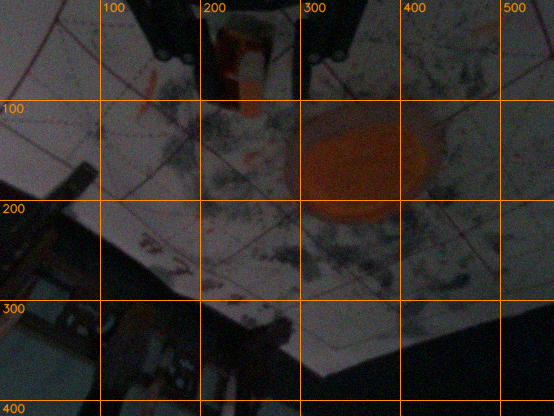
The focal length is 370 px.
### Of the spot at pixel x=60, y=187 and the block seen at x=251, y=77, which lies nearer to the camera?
Looks like the block seen at x=251, y=77.

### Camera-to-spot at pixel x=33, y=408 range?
33.7 centimetres from the camera.

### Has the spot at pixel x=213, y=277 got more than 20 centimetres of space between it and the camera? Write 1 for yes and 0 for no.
1

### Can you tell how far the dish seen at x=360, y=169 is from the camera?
Approximately 25.3 centimetres.

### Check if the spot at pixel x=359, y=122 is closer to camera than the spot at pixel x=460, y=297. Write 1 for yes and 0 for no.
1

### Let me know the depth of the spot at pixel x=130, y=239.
It's roughly 33.2 centimetres from the lens.

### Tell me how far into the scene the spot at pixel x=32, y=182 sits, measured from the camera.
29.1 centimetres, roughly.

